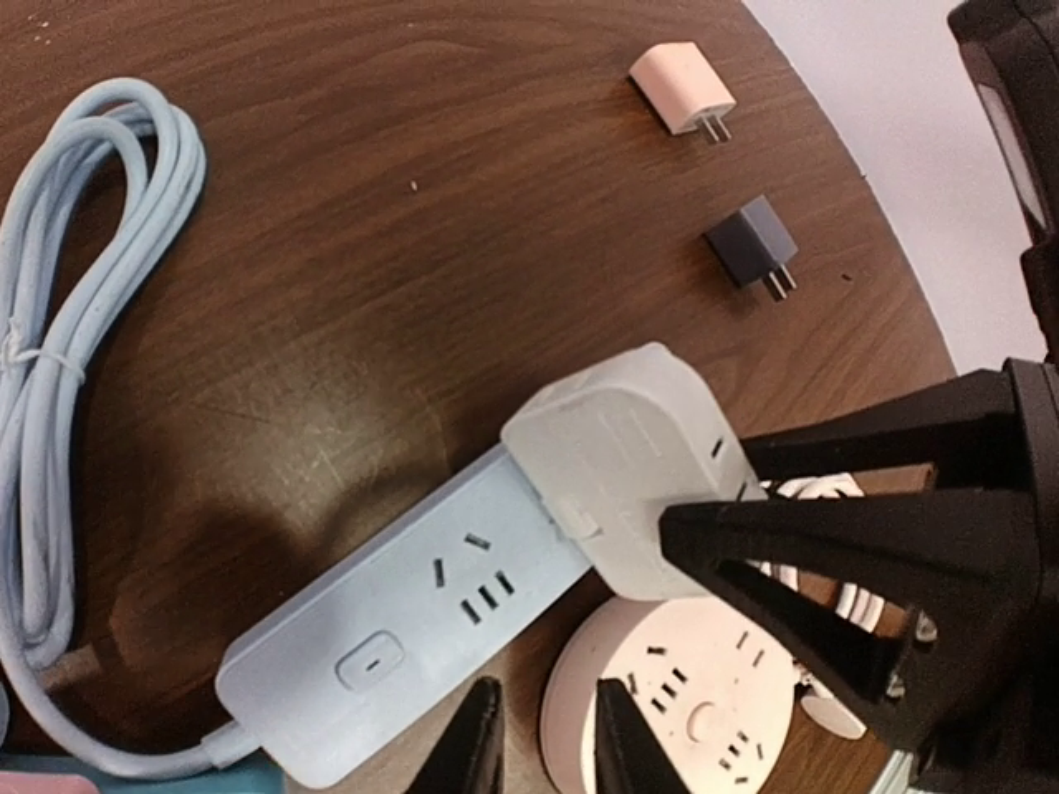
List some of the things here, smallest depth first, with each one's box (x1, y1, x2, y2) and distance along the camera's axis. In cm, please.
- white power strip: [215, 344, 763, 787], 12.2 cm
- round white power socket: [541, 596, 798, 794], 17.3 cm
- black usb charger: [703, 195, 798, 301], 23.8 cm

